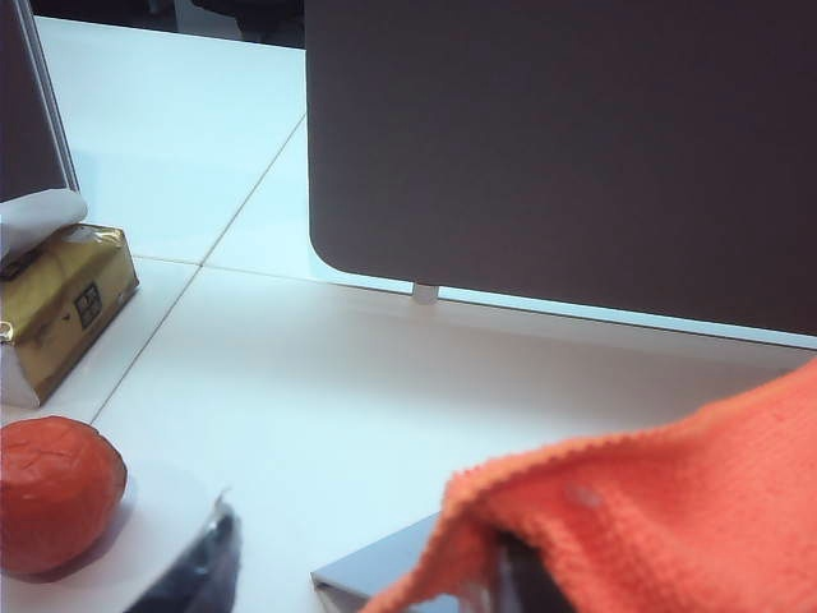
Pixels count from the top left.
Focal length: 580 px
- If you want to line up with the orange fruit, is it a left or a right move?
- left
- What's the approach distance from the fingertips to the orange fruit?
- 131 mm
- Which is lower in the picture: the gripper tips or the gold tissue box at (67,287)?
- the gripper tips
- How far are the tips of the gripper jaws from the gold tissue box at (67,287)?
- 373 mm
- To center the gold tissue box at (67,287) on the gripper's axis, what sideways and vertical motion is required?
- 228 mm to the left, then 97 mm down
